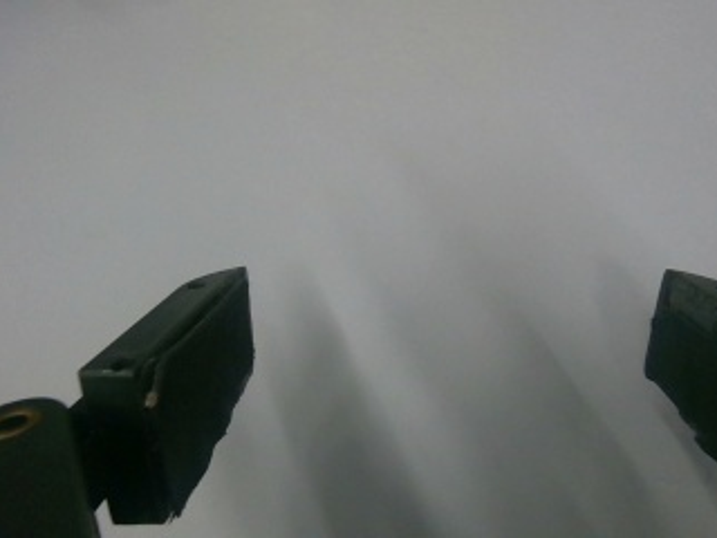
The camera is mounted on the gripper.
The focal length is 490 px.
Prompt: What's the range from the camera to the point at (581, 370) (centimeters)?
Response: Around 11.8 cm.

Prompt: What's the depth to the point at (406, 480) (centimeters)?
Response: Its depth is about 11.2 cm.

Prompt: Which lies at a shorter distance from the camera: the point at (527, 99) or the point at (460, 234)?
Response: The point at (460, 234) is closer to the camera.

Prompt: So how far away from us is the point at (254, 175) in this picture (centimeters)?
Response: The camera is 16.1 cm from the point at (254, 175).

